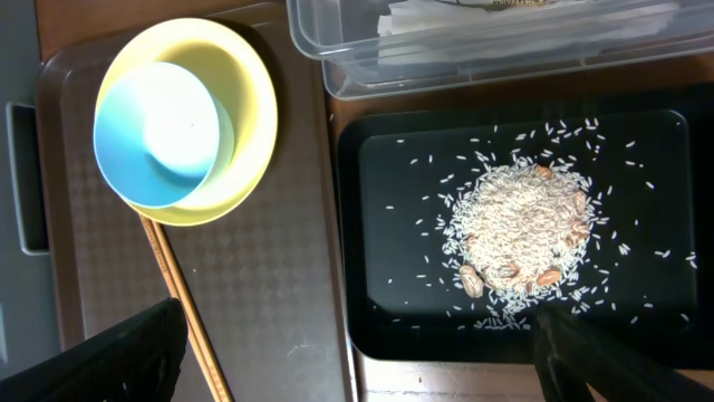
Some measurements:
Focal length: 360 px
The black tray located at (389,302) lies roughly 8.9in from the fingertips.
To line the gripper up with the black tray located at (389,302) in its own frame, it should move 1.2in to the right and 5.5in down.
